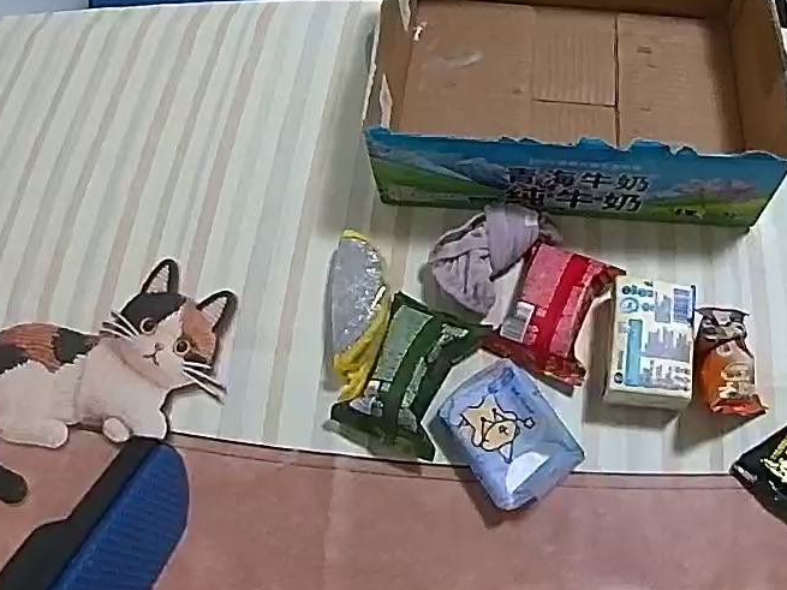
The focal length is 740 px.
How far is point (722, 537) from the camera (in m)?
0.479
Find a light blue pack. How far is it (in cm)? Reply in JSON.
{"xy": [510, 431], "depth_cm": 48.1}
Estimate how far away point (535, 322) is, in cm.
53.3
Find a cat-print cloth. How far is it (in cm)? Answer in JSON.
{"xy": [245, 155], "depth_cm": 62.8}
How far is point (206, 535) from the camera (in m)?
0.469
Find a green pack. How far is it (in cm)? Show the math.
Position in the image: (401, 377)
Opposite edges: (376, 444), (436, 312)
Size in pixels = √((436 - 376)² + (444 - 312)²) = 145 px
Real size ≈ 10.4 cm
Distance = focal length · real size / size in pixels = 740 · 10.4 / 145 = 53.1 cm
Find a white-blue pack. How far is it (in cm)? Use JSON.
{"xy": [650, 344], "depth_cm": 52.6}
